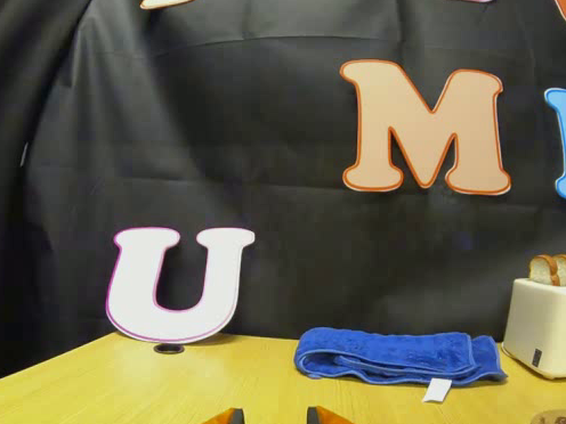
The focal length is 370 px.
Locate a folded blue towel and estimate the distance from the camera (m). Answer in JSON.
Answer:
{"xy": [397, 358], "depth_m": 0.510}

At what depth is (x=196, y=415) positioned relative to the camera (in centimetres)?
34.1

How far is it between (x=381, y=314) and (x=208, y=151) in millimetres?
581

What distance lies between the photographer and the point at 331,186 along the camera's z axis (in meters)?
0.774

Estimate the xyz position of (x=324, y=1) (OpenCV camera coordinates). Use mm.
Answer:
(106, -619, 791)

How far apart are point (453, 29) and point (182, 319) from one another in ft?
3.227

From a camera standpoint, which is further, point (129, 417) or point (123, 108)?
point (123, 108)

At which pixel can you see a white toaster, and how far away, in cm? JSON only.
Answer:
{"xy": [559, 326], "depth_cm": 43.1}

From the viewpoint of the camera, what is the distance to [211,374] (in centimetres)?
48.3

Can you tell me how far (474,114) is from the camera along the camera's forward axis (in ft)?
2.296

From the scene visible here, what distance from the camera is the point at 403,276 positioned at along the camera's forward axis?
73.5cm

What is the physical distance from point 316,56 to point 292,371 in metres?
0.741

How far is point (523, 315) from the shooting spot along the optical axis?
1.827ft

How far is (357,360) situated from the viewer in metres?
0.502

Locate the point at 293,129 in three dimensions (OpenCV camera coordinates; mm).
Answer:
(24, -208, 790)

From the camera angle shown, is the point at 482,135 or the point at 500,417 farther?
the point at 482,135

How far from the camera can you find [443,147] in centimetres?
70.6

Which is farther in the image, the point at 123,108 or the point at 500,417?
the point at 123,108

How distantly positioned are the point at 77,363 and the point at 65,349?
33.3 cm
